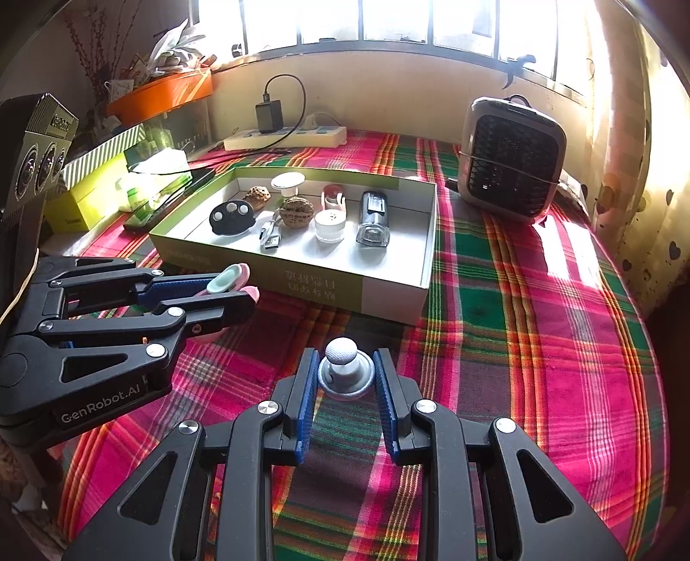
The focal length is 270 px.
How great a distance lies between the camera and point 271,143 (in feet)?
1.450

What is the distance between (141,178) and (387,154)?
410 mm

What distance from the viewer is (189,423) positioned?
0.214ft

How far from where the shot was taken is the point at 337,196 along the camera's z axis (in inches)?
9.82

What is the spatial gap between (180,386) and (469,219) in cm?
30.0

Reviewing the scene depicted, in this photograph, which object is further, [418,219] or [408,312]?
[418,219]

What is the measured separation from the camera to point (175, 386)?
13.9 centimetres

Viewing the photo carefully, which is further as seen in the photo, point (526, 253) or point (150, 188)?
point (150, 188)

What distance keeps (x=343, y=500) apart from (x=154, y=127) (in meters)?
0.679

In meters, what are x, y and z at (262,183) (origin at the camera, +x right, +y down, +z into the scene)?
(-0.097, -0.127, 0.291)

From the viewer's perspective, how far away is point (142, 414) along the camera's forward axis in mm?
122

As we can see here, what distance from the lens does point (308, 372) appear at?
100mm

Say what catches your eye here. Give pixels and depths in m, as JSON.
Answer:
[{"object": "box", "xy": [388, 294], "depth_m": 0.154}]

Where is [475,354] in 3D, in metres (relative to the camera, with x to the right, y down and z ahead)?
(0.085, 0.042, 0.151)

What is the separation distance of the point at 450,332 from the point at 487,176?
0.610 feet

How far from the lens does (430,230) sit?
202 millimetres

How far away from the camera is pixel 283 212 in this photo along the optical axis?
230 mm

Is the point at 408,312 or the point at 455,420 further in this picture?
the point at 408,312
